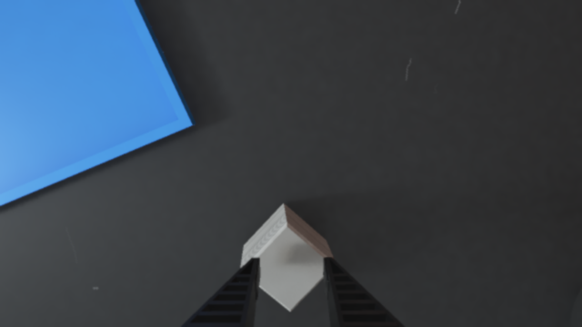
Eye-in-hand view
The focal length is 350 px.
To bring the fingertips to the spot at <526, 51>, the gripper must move 139mm right, 97mm up and 74mm forward.
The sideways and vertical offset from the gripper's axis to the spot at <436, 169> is 90mm right and 28mm up.
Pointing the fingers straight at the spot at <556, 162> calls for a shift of 167mm right and 31mm up.
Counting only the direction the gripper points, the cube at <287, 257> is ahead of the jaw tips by 9mm.
